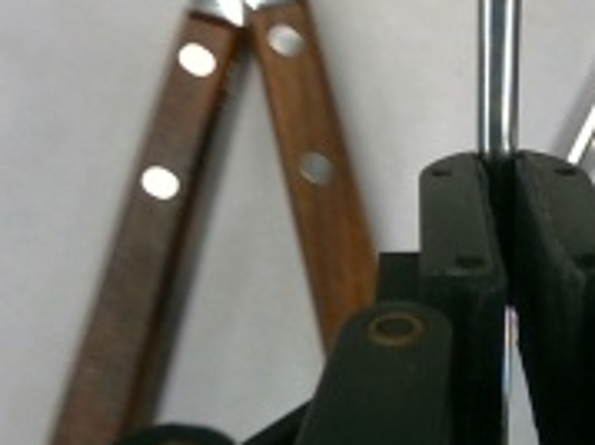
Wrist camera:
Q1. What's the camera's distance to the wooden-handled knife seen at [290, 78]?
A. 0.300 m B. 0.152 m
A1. B

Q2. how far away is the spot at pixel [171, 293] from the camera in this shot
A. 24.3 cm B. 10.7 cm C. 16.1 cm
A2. C

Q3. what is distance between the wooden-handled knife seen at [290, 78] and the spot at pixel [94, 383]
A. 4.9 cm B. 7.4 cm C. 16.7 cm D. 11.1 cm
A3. B

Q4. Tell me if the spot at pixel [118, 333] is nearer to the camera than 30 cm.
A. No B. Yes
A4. B

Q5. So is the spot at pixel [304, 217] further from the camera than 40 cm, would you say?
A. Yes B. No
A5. B

